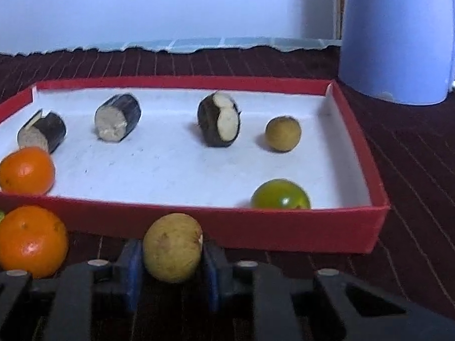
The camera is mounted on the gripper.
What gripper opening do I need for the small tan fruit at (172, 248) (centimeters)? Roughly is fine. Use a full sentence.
Edge to edge, the small tan fruit at (172, 248) spans 2 cm.
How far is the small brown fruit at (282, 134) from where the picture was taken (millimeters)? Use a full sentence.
Along the camera's viewing axis, the small brown fruit at (282, 134) is 270 mm out.
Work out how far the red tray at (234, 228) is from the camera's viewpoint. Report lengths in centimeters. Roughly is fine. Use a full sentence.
The distance from the camera to the red tray at (234, 228) is 18 cm.
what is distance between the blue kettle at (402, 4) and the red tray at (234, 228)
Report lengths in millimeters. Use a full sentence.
Measured point to point, the blue kettle at (402, 4) and the red tray at (234, 228) are 320 mm apart.
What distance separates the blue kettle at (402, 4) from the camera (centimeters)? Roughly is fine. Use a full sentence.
The blue kettle at (402, 4) appears at a camera distance of 32 cm.
